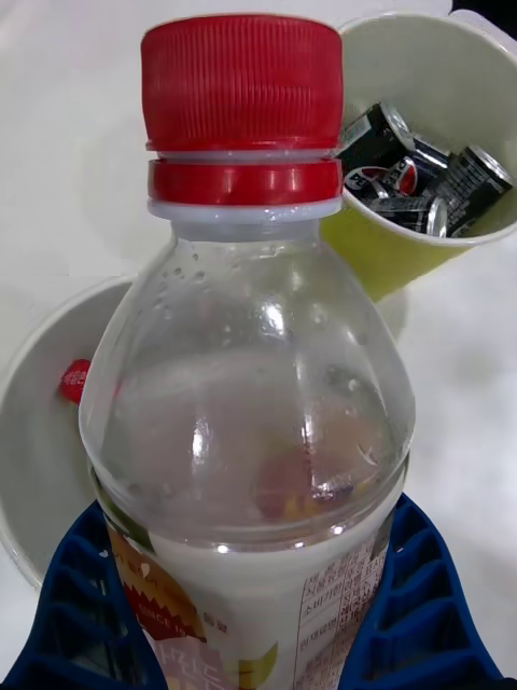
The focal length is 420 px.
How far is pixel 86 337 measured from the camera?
293 mm

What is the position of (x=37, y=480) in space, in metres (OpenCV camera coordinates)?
(-0.148, 0.090, 0.283)

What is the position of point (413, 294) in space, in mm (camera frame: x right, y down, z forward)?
(198, -67, 536)

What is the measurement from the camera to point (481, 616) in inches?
18.07

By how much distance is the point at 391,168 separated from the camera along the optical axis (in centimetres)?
40.6

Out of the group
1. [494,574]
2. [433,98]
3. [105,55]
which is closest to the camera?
[433,98]

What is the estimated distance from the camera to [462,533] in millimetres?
477

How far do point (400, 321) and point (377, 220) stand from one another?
24.4 centimetres

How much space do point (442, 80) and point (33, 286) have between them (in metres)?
0.47

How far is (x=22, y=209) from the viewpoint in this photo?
0.49 metres

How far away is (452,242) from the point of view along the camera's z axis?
309 millimetres

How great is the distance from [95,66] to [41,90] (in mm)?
78

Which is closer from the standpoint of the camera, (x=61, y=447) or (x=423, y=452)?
(x=61, y=447)

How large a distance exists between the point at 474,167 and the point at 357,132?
107mm

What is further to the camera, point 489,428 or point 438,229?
point 489,428

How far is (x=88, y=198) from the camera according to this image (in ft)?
1.66

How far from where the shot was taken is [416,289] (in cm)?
53.9
